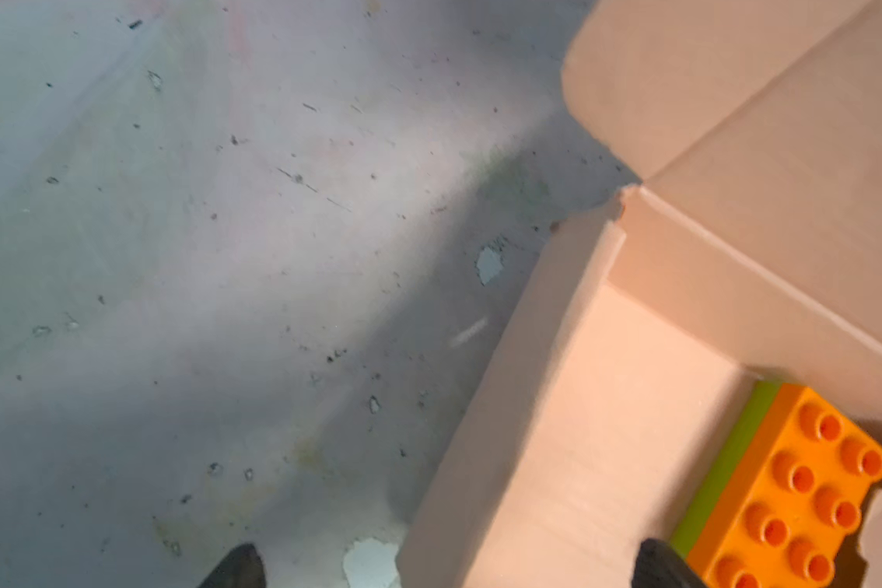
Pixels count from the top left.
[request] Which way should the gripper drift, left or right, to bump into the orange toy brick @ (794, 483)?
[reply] right
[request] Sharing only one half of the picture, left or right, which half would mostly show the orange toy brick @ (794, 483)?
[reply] right
